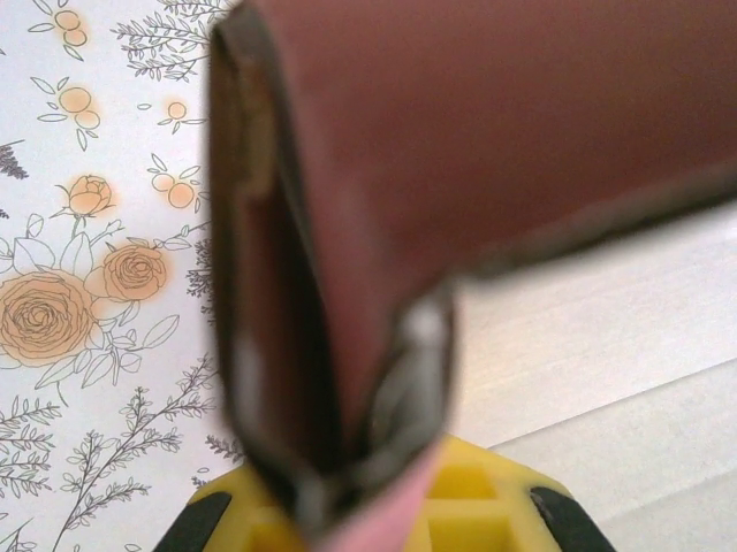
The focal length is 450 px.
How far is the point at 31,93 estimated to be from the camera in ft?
0.650

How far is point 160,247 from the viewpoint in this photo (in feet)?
0.704

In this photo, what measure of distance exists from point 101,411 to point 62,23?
0.179 metres

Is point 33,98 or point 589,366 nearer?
point 589,366

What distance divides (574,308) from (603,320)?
15mm

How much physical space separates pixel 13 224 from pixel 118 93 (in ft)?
0.248

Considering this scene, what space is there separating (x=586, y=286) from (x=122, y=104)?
221 mm

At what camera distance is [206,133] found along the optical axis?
225 millimetres

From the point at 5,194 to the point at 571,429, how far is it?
0.829ft

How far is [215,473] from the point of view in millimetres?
218

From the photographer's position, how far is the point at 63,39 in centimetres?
20.4

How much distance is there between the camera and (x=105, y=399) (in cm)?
20.3

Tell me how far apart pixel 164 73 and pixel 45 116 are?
0.185 ft

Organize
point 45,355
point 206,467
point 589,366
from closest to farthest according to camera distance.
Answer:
point 589,366, point 45,355, point 206,467

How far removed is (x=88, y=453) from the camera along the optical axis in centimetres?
19.9

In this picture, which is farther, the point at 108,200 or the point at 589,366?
the point at 108,200

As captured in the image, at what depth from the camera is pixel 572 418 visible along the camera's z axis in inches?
6.55

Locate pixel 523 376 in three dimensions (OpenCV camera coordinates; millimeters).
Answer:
(54, 36, 161)

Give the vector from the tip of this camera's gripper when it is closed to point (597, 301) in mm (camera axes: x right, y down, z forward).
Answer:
(82, -25, 73)

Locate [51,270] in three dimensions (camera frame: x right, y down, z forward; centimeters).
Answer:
(-14.3, -0.3, 19.7)

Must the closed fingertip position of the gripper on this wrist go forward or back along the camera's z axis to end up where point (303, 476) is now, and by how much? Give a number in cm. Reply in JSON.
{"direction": "back", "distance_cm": 2.1}

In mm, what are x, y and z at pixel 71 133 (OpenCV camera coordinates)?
(-138, -65, 203)

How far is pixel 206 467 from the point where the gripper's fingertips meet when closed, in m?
0.160

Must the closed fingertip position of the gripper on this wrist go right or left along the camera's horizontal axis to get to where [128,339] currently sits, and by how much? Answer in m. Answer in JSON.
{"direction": "left", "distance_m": 0.115}

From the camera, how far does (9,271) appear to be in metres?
0.192

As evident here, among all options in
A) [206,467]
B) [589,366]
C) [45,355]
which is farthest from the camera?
[206,467]

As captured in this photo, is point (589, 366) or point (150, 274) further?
point (150, 274)
